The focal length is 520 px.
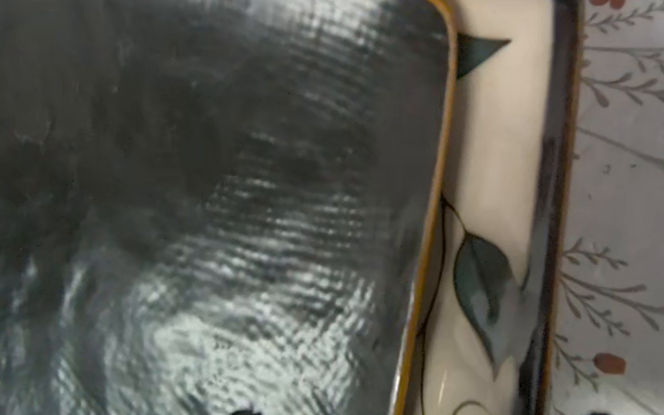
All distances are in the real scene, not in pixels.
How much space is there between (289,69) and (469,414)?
0.300ft

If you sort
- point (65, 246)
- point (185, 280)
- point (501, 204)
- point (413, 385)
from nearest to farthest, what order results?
point (501, 204)
point (413, 385)
point (185, 280)
point (65, 246)

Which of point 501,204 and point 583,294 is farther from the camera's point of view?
point 583,294

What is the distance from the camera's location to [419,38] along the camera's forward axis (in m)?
0.119

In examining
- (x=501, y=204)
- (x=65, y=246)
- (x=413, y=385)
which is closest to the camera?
(x=501, y=204)

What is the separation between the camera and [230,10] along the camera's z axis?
0.481 ft

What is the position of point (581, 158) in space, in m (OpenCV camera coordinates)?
(0.073, -0.013, 0.140)

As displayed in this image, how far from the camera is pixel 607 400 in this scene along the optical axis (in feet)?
0.457

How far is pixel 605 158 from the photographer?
5.34 inches

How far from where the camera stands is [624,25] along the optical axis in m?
0.130

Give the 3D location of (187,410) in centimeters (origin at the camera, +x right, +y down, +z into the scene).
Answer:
(-3.8, 5.2, 16.2)

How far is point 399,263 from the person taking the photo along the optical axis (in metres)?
0.127

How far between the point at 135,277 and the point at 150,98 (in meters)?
0.050

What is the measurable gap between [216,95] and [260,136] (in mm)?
18

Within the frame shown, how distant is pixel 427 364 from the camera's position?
12.9cm

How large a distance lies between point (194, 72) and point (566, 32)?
0.338 ft

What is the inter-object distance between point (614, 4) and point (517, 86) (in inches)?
2.13

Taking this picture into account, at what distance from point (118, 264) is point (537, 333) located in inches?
4.91

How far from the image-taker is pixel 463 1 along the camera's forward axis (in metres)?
0.116

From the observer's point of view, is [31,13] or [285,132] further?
[31,13]

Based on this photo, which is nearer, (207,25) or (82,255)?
(207,25)

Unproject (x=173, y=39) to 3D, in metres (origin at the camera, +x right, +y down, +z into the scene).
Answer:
(-0.045, -0.046, 0.157)

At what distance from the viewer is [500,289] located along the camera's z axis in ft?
0.372
